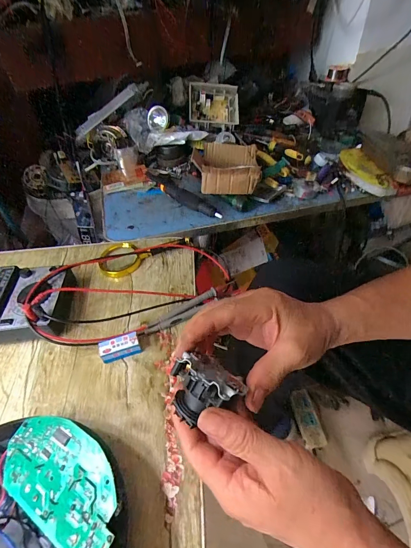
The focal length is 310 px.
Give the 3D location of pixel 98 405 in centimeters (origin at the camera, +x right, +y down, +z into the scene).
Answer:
(-12.5, 15.3, 36.5)

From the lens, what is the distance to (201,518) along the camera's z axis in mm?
291

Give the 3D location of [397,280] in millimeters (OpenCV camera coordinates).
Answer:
(217, 7, 353)

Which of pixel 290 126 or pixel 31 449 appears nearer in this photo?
pixel 31 449

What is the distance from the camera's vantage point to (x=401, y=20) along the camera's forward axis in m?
0.75

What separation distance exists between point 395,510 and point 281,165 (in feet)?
2.45

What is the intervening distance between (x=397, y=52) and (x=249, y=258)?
67.3 cm

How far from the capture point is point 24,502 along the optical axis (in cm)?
27.7

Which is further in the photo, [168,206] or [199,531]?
[168,206]

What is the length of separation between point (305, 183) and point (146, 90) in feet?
1.46

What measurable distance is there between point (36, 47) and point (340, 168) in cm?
75.5

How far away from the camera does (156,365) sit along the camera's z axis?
0.39 m

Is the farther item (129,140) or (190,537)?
(129,140)

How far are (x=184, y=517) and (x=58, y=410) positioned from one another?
18.2cm

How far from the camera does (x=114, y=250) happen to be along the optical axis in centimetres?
52.2

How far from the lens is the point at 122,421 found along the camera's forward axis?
0.35m

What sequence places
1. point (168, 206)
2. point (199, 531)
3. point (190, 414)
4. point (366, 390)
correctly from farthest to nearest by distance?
point (168, 206) → point (366, 390) → point (199, 531) → point (190, 414)

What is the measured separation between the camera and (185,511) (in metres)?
0.29

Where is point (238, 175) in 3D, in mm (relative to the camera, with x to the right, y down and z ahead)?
(61, -182, 576)

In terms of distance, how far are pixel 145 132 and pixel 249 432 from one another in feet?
2.21

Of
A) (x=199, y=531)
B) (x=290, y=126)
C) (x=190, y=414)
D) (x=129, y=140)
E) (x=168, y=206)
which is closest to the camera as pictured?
(x=190, y=414)

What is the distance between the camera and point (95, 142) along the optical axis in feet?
2.38

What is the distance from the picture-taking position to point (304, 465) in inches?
7.99
